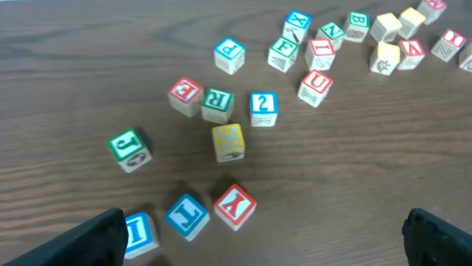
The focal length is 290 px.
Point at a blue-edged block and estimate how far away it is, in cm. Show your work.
Position in the image: (186, 217)
Edges: (175, 203), (201, 229)
Size in pixels = √((201 − 175)² + (229 − 203)²) = 37 px
Actual size ≈ 3.5 cm
Depth = focal length × actual size / size in pixels = 290 × 3.5 / 37 = 27.4 cm
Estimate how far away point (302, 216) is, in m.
0.308
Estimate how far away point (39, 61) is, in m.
0.372
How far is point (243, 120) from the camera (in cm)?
35.9
